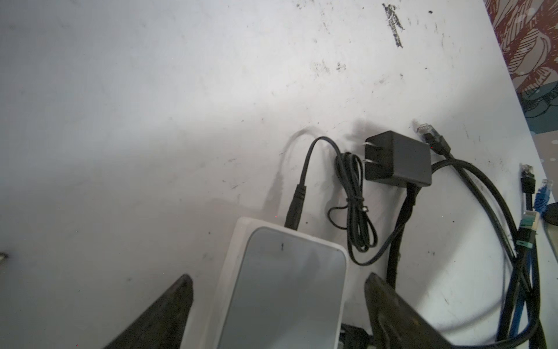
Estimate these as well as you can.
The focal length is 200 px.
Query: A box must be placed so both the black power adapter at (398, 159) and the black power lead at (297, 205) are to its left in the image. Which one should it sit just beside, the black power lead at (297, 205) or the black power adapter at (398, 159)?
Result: the black power adapter
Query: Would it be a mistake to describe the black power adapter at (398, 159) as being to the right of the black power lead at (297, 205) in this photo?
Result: no
